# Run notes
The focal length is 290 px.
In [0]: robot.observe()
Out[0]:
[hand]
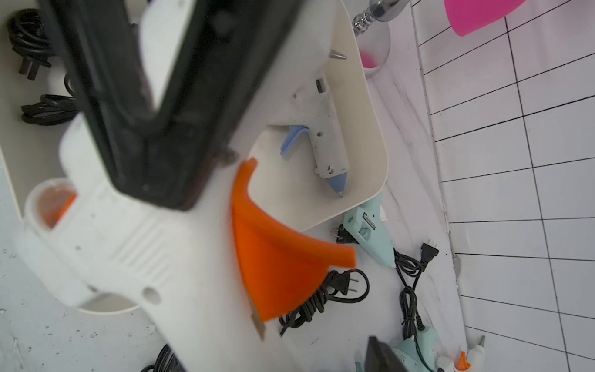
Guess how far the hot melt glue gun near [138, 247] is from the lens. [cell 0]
about 74 mm
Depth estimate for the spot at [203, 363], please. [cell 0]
about 77 mm
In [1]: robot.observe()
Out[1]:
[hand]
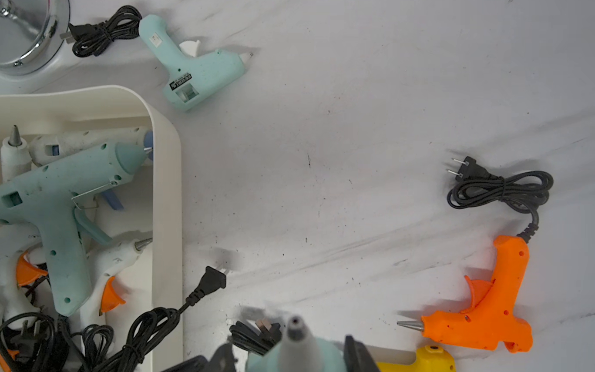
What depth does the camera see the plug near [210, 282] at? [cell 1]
about 327 mm
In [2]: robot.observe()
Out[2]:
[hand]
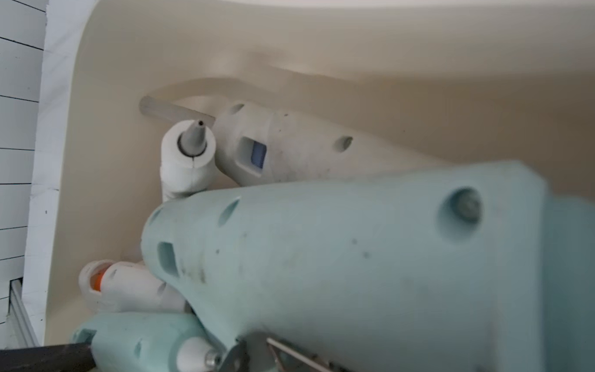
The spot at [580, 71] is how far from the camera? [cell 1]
about 325 mm
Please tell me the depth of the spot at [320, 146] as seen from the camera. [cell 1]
about 344 mm
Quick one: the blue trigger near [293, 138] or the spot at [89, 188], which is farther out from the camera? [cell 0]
the blue trigger near [293, 138]
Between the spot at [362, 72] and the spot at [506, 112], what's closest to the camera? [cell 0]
the spot at [362, 72]
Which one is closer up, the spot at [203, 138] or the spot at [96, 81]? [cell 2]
the spot at [203, 138]
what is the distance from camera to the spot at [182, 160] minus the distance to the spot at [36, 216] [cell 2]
about -344 mm
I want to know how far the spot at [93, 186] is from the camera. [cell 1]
about 292 mm
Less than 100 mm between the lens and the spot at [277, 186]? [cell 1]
no
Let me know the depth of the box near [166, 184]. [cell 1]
about 303 mm
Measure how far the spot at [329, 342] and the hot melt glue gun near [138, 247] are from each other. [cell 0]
about 372 mm
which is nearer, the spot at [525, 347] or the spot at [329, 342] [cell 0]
the spot at [329, 342]
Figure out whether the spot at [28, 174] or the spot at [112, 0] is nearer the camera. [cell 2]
the spot at [112, 0]
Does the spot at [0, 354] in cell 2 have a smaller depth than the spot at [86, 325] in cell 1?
yes
